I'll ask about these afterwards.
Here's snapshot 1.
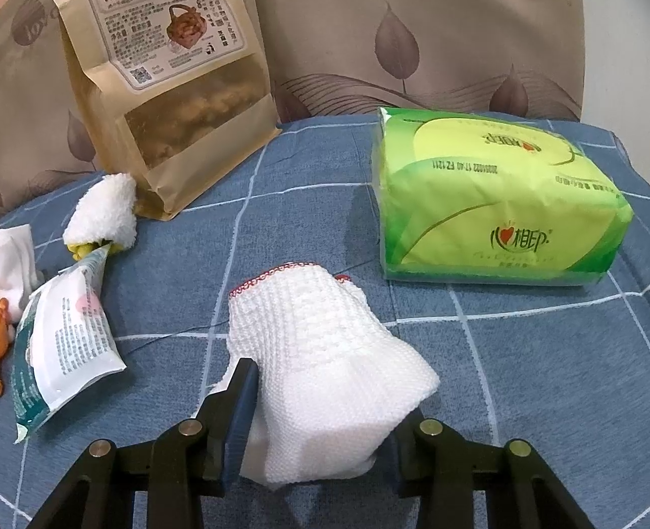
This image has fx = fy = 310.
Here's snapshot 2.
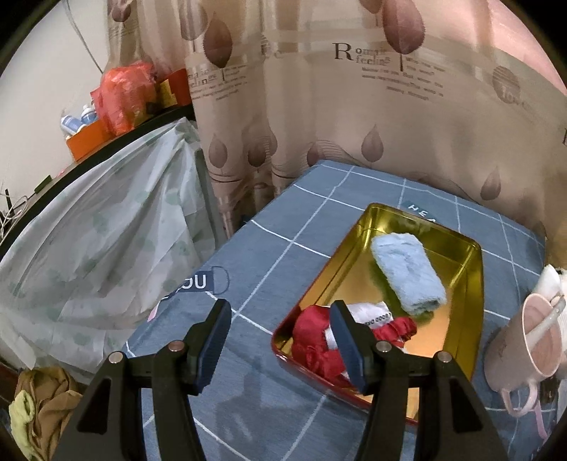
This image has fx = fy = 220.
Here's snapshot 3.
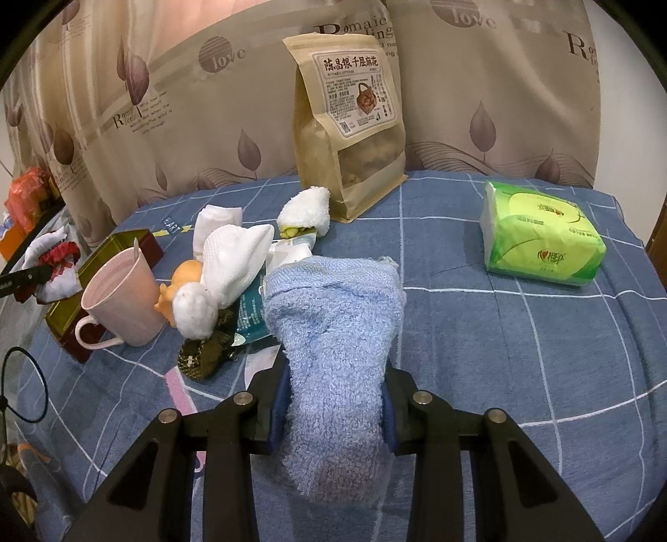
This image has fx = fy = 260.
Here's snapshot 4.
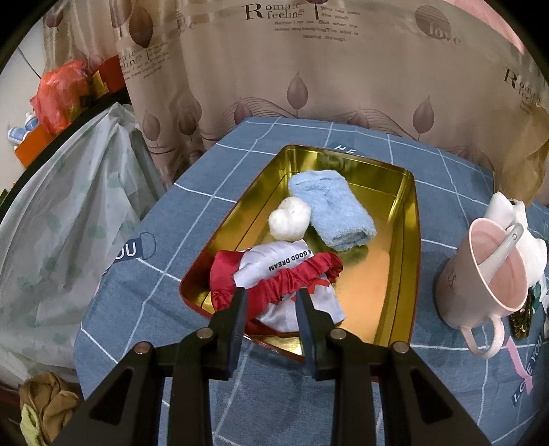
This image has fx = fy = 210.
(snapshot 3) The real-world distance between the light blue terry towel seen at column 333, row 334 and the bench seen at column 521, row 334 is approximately 172 mm.
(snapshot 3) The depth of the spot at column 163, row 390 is 182 mm.
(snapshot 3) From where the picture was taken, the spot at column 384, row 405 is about 84 mm away.
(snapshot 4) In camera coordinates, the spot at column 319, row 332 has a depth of 80 mm.
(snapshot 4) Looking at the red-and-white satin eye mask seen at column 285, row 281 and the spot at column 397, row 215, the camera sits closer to the red-and-white satin eye mask seen at column 285, row 281.
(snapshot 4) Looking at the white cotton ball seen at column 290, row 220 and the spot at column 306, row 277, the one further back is the white cotton ball seen at column 290, row 220.
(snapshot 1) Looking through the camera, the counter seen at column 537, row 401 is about 102 mm away.
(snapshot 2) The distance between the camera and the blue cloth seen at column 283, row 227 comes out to 327 mm.
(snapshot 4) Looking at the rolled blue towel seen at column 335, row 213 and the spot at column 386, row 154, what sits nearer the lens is the rolled blue towel seen at column 335, row 213.
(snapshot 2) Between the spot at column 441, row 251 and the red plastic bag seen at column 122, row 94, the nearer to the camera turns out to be the spot at column 441, row 251.
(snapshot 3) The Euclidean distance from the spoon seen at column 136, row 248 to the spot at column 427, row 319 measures 288 mm.
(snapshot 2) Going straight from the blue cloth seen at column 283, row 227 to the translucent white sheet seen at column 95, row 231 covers 501 mm.
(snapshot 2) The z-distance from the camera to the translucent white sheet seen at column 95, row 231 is 422 mm.
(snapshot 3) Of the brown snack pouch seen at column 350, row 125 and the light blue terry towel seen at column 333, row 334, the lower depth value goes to the light blue terry towel.
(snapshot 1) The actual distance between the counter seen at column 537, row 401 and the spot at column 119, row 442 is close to 191 mm.
